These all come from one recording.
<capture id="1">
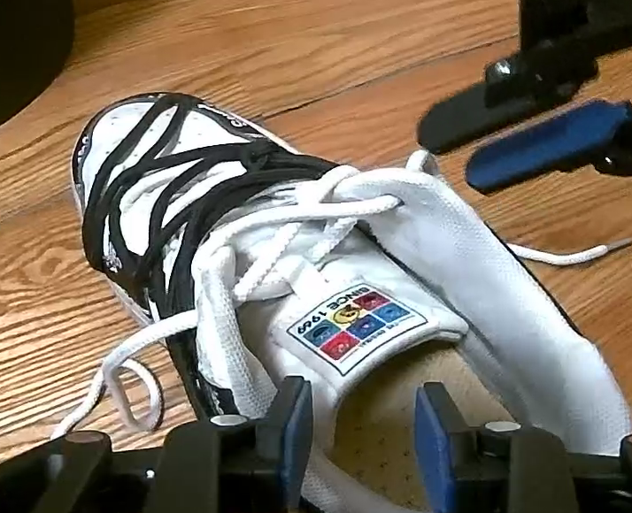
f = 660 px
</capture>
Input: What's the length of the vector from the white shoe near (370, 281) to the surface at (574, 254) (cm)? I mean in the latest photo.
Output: About 14.7 cm.
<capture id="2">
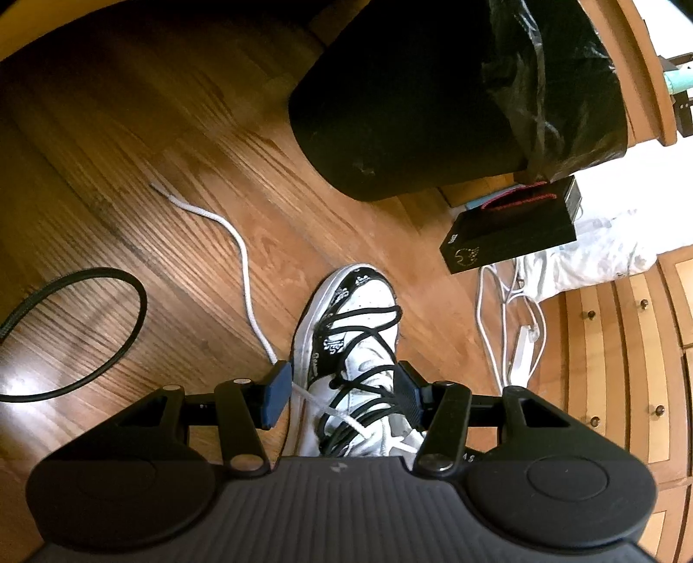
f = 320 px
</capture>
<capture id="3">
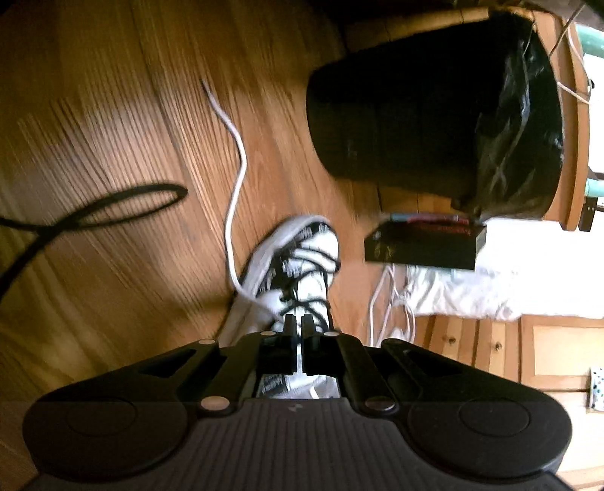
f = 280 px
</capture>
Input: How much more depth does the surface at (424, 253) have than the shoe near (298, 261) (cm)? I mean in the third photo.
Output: About 22.7 cm.
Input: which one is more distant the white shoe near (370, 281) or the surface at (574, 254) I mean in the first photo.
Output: The surface at (574, 254).
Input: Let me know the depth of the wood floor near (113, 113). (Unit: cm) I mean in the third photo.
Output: About 13.7 cm.
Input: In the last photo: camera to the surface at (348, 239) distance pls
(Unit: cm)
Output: About 47.0 cm.
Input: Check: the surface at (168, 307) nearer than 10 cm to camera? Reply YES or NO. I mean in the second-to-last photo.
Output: NO.
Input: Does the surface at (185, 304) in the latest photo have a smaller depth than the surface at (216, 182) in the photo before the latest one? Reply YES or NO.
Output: YES.
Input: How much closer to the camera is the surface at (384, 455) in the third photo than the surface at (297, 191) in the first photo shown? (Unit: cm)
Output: 16.2 cm.
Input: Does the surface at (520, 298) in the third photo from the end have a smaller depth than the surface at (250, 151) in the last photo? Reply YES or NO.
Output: YES.
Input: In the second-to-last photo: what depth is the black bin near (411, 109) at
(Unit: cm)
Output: About 22.6 cm.
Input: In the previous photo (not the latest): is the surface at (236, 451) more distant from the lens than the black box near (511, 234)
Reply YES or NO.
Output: NO.
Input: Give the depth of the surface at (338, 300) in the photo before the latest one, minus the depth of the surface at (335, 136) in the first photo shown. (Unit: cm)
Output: -8.7 cm.
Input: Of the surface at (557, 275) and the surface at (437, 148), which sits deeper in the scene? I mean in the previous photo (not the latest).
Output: The surface at (557, 275).
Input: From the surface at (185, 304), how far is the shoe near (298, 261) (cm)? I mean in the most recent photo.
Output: About 10.2 cm.
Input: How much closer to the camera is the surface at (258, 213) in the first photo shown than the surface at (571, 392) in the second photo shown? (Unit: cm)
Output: 55.5 cm.
